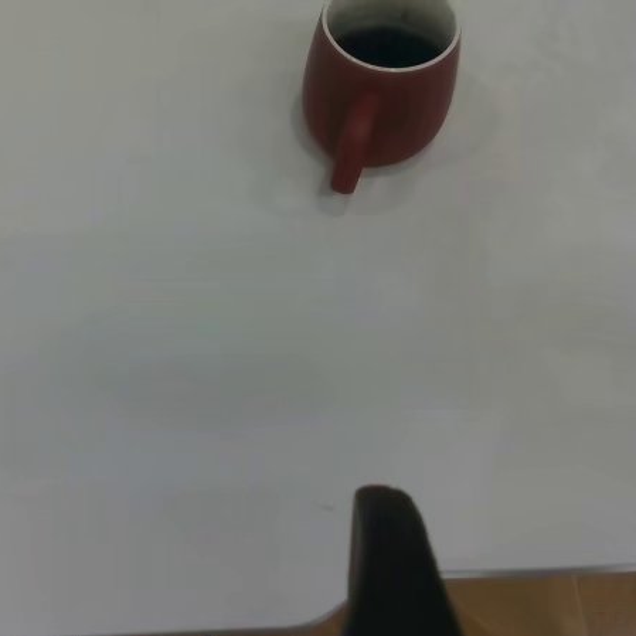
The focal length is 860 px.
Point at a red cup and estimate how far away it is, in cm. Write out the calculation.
Location: (371, 116)
Endpoints: (303, 97), (451, 97)
Span in pixels = 451 - 303 = 148 px
True span: about 9.2 cm
Depth = focal length * true span / span in pixels = 860 * 9.2 / 148 = 53.5 cm
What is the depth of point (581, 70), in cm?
60.9
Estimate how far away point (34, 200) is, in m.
0.568
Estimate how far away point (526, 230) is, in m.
0.556
